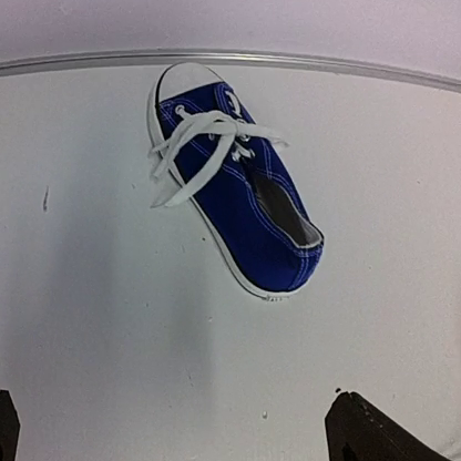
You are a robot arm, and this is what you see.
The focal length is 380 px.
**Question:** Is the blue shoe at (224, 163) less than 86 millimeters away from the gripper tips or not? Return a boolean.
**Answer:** false

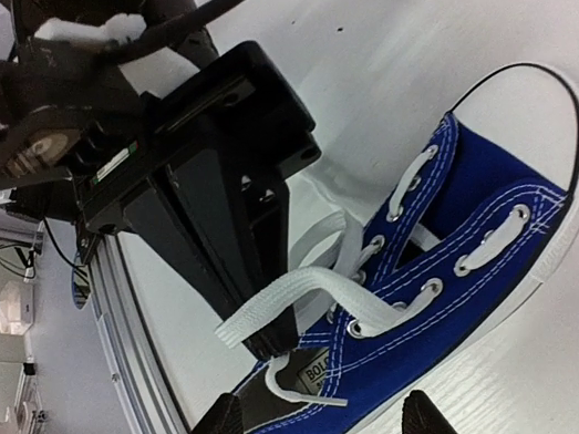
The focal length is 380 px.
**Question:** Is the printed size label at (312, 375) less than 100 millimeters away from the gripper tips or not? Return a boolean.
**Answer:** true

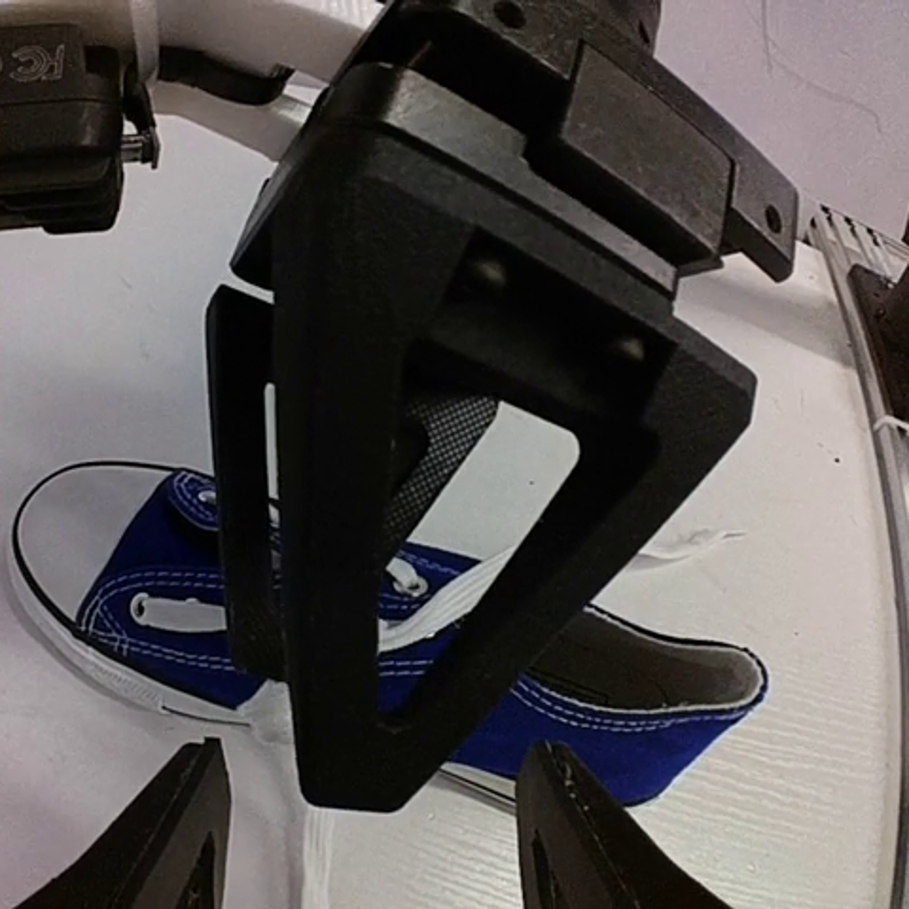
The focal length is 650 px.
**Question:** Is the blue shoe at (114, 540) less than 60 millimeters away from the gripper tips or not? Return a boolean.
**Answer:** false

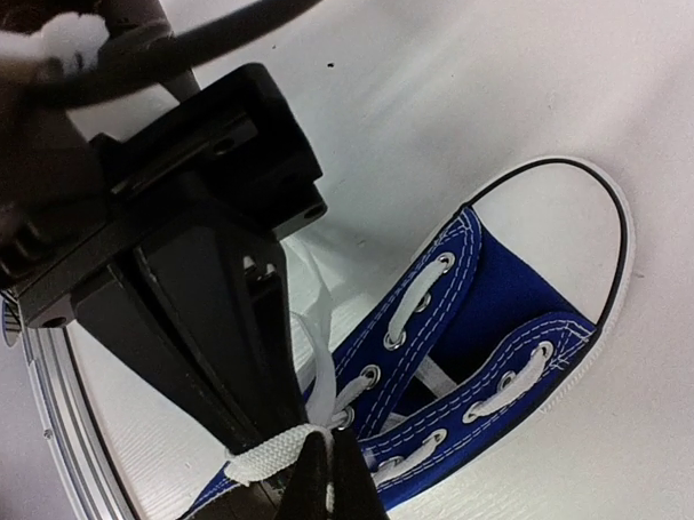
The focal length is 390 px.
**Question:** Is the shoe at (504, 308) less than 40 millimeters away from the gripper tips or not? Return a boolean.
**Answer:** false

